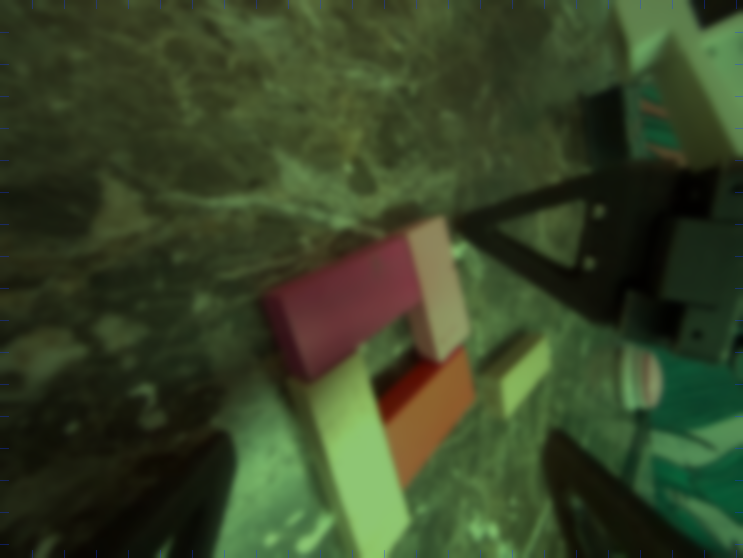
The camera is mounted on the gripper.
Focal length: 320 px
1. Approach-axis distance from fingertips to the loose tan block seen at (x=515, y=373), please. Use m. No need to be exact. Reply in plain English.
0.09 m along the approach axis.
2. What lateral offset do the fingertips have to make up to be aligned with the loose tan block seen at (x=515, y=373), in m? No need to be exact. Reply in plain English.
0.08 m right or so.
